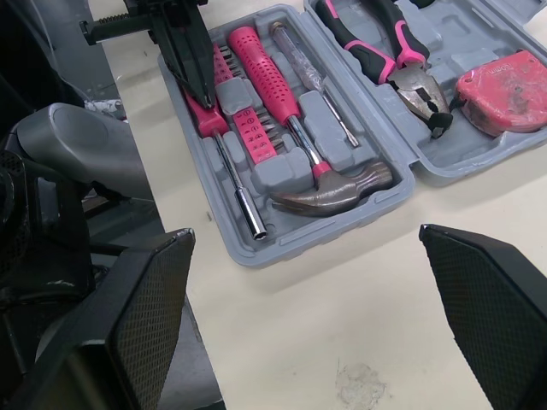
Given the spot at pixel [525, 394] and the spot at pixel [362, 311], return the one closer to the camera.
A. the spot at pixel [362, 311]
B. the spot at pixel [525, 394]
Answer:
B
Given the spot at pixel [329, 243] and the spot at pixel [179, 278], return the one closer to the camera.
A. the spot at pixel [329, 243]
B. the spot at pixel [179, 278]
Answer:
B
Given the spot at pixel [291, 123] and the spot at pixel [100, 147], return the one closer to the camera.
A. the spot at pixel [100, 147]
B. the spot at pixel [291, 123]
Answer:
B
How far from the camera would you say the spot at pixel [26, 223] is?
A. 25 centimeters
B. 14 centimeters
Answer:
A
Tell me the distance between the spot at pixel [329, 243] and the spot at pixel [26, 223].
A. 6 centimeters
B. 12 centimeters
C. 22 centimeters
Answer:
C
